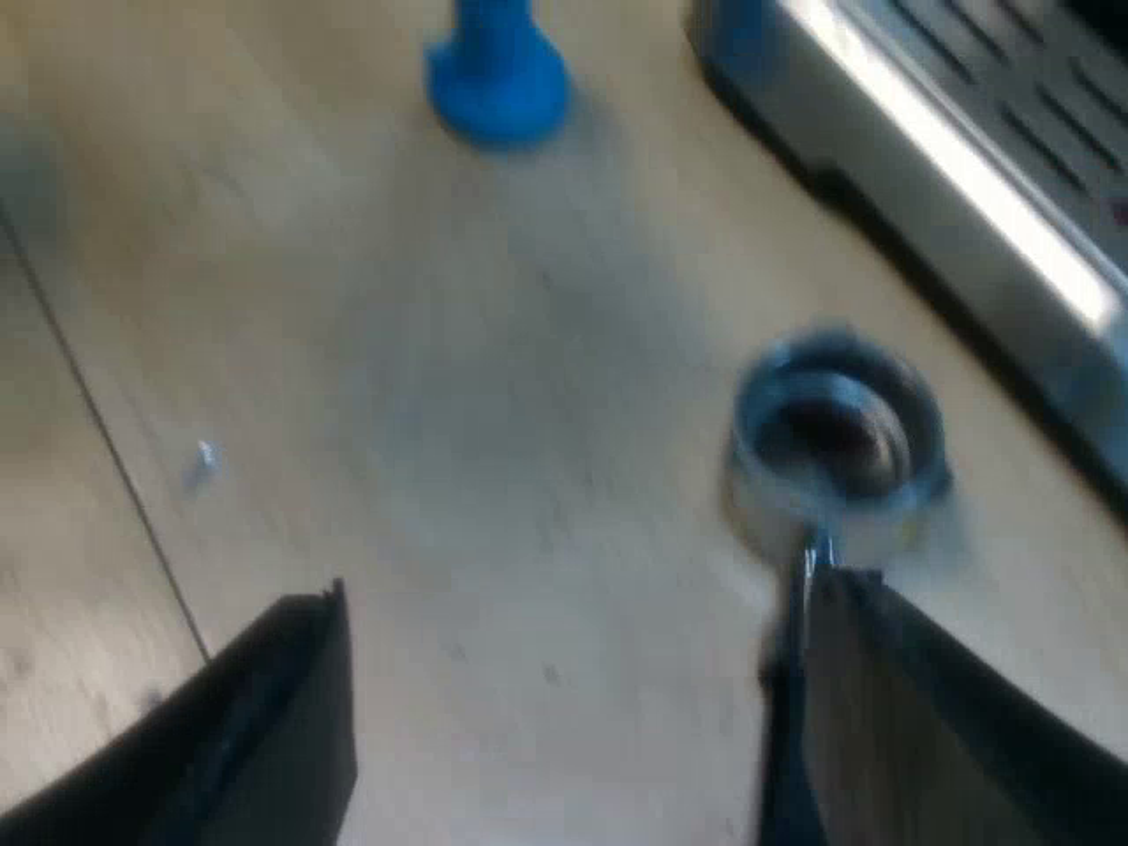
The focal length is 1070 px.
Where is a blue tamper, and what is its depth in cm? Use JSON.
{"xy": [499, 80], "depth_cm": 36.9}
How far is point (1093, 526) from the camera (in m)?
0.337
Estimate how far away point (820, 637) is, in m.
0.123
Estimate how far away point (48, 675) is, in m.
0.302
